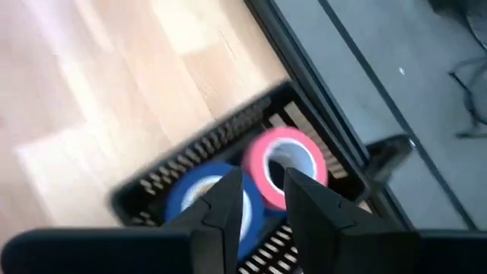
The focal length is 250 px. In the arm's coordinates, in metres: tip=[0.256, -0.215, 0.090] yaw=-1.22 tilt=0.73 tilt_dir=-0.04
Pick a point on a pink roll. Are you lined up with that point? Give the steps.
Pink roll: pixel (283, 145)
Where the gripper would land, going straight down: (214, 194)
Error right in the picture ≈ 0.040 m
Error up in the picture ≈ 0.032 m
Picture right, in the arm's axes = (cos(yaw), sin(yaw)) = (cos(-1.22), sin(-1.22)) = (0.344, -0.939)
Picture up, in the arm's axes = (-sin(yaw), cos(yaw)) = (0.939, 0.344)
Move = error right × picture right + error up × picture up = 0.040 × (0.344, -0.939) + 0.032 × (0.939, 0.344) = (0.044, -0.027) m
New position = tip + move = (0.256, -0.215) + (0.044, -0.027) = (0.300, -0.242) m
Distance to move = √(0.044² + (-0.027)²) = 0.052 m
Lined up (within 0.02 m)? 0.052 ≥ 0.02, so no
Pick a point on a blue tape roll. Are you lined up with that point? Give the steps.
Blue tape roll: pixel (192, 186)
Where the gripper would land, going straight down: (214, 194)
Error right in the picture ≈ -0.025 m
Error up in the picture ≈ 0.001 m
Picture right, in the arm's axes = (cos(yaw), sin(yaw)) = (cos(-1.22), sin(-1.22)) = (0.344, -0.939)
Picture up, in the arm's axes = (-sin(yaw), cos(yaw)) = (0.939, 0.344)
Move = error right × picture right + error up × picture up = -0.025 × (0.344, -0.939) + 0.001 × (0.939, 0.344) = (-0.008, 0.024) m
New position = tip + move = (0.256, -0.215) + (-0.008, 0.024) = (0.248, -0.191) m
Distance to move = √((-0.008)² + 0.024²) = 0.025 m
Lined up (within 0.02 m)? 0.025 ≥ 0.02, so no
